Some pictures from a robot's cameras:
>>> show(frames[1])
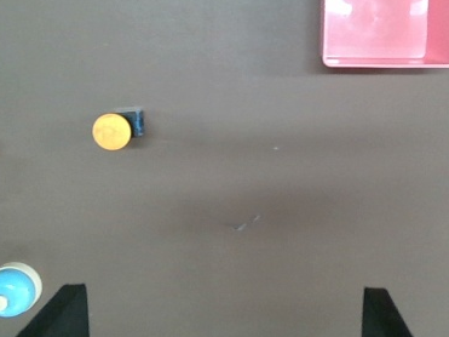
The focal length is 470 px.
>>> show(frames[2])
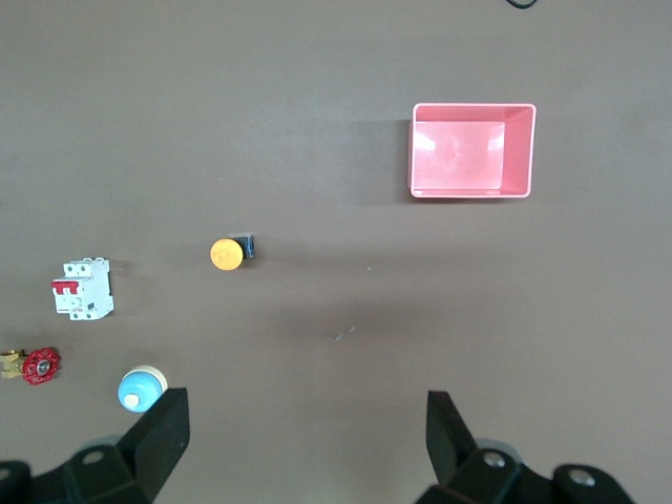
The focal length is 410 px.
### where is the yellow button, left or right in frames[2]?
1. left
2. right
1

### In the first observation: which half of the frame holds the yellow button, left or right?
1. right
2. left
2

